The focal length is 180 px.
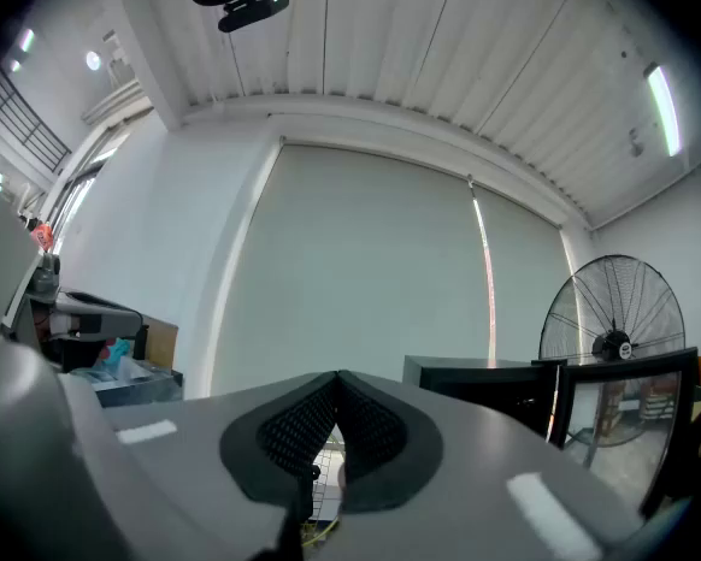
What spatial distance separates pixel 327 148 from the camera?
135.1 centimetres

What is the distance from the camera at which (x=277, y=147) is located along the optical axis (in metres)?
1.26

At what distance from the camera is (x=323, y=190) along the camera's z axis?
3.987 feet

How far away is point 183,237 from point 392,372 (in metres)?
1.39

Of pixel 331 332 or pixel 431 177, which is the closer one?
pixel 331 332

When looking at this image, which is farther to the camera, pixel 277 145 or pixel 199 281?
pixel 277 145

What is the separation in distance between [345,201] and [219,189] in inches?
32.05

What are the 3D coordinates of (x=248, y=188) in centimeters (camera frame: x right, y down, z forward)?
(-64.4, -59.6, 99.5)

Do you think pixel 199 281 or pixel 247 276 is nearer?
pixel 199 281

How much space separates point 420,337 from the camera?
1033mm

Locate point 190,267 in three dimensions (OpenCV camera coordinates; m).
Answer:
(-0.809, -0.068, 0.736)

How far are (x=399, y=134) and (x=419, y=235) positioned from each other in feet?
3.00

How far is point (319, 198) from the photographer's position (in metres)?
1.19

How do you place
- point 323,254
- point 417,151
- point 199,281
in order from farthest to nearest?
point 417,151
point 323,254
point 199,281

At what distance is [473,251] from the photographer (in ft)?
4.17

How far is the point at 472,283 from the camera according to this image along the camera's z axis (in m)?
1.19

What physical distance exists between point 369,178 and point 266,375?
149.6cm

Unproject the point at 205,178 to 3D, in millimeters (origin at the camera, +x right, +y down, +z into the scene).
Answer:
(-918, -661, 876)

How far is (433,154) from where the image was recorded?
137.8 cm

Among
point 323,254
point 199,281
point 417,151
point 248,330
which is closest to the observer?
point 199,281

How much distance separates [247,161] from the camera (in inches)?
37.74

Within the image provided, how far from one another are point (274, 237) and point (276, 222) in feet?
0.39

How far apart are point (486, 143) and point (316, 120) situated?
5.229ft
